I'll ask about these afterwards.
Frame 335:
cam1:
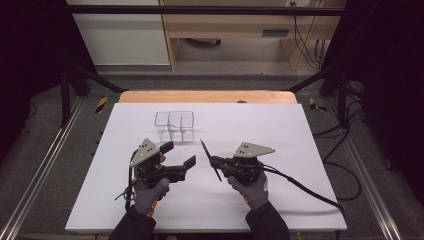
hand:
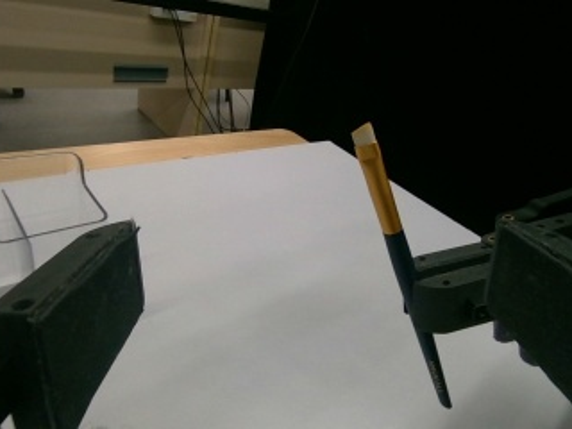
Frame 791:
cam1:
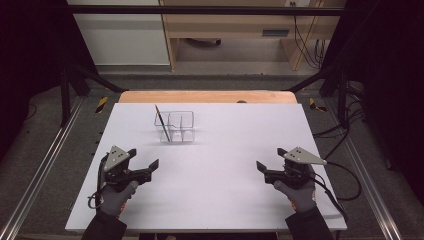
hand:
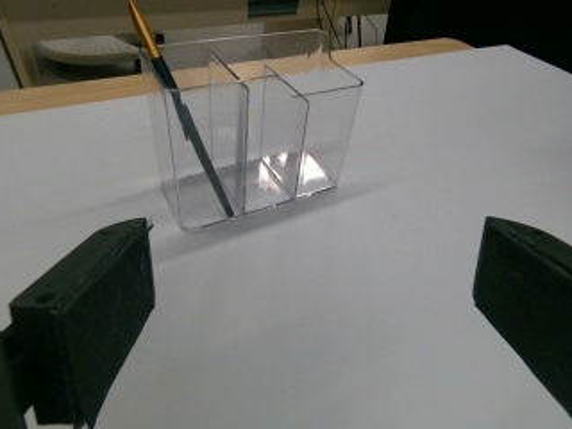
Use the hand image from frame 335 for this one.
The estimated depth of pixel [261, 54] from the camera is 1469mm.
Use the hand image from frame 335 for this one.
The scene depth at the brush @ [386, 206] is 139mm.
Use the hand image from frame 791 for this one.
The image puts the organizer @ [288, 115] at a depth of 233mm.
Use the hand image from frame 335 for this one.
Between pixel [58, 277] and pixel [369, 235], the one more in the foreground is pixel [58, 277].
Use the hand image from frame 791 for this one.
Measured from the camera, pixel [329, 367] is 198mm away.
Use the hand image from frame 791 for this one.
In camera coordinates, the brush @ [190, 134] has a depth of 210mm.
